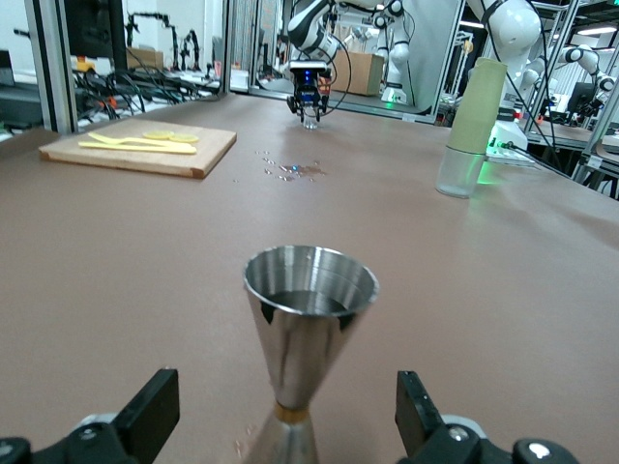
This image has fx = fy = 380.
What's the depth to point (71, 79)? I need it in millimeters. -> 653 mm
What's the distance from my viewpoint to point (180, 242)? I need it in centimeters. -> 38.4 cm
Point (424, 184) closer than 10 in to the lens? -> nope
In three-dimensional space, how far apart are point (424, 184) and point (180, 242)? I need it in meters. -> 0.518 m
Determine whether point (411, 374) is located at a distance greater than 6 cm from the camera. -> yep
